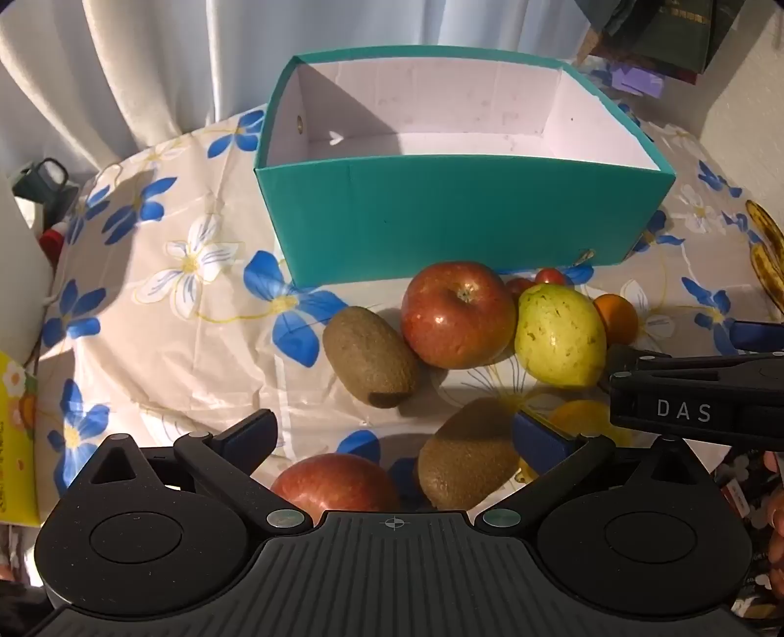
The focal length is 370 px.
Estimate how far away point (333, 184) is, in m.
0.19
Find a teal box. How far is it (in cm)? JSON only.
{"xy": [398, 160], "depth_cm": 17.7}
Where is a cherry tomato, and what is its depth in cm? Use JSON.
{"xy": [551, 273], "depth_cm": 24.5}
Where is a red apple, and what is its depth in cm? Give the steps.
Pixel: (458, 312)
Endpoints: (401, 315), (516, 315)
Size in pixels = 516 - 401 = 115 px
Actual size: about 6.6 cm
Distance from the camera = focal length * actual size / size in pixels = 370 * 6.6 / 115 = 21.2 cm
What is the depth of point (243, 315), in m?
0.25
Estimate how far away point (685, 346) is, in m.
0.24
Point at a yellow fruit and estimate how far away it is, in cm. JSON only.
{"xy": [559, 339], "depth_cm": 18.9}
